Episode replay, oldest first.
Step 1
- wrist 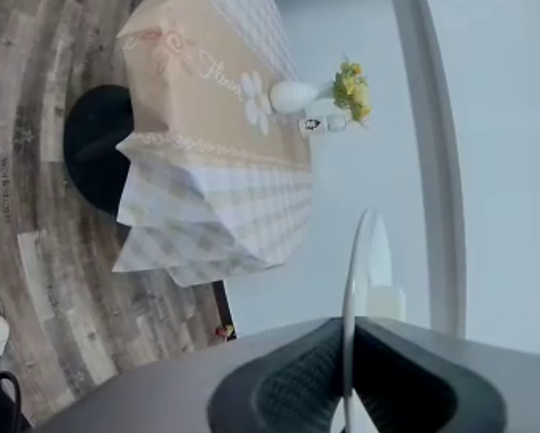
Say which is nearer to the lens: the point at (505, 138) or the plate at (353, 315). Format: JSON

{"value": "plate at (353, 315)"}

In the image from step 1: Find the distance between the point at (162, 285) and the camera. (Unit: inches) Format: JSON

{"value_in": 49.7}

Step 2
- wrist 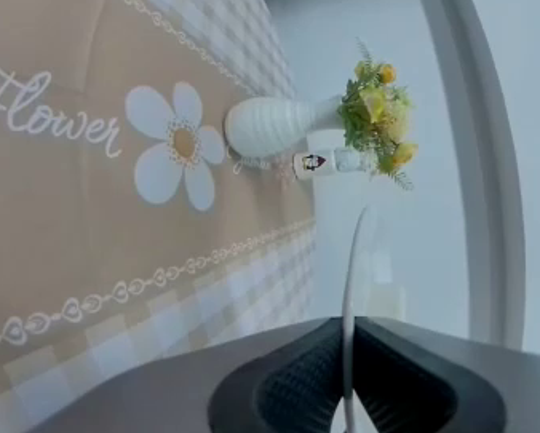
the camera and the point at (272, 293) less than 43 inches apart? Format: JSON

{"value": true}

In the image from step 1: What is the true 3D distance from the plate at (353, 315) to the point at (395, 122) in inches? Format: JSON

{"value_in": 48.0}

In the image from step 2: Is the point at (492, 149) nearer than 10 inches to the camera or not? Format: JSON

{"value": false}

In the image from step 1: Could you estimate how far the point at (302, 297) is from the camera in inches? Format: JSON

{"value_in": 51.1}

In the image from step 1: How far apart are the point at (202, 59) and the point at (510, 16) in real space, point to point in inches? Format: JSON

{"value_in": 62.1}

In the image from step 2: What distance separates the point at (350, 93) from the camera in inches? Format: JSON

{"value_in": 13.3}

